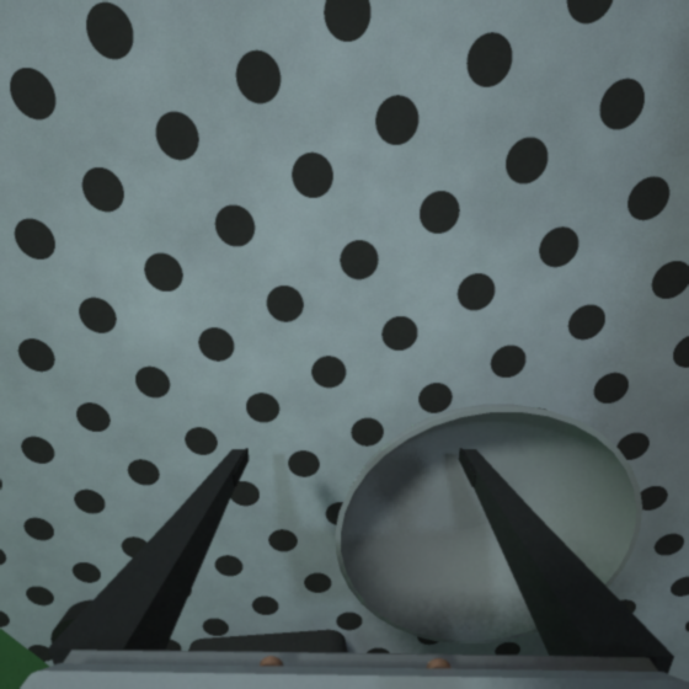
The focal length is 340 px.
Give me the side offset to the bowl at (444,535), measured from the fingertips.
66 millimetres to the right.
teleop check: sideways distance from claw to point (363,161)?
4 millimetres to the right.
Figure out whether point (534,474) lies left or right of the hand.
Right.
What's the distance between the gripper's fingertips and point (586,55)?
215 millimetres.
Ignoring left-right and up-down, how far ahead of the fingers along the tool axis is the bowl?
51 millimetres.
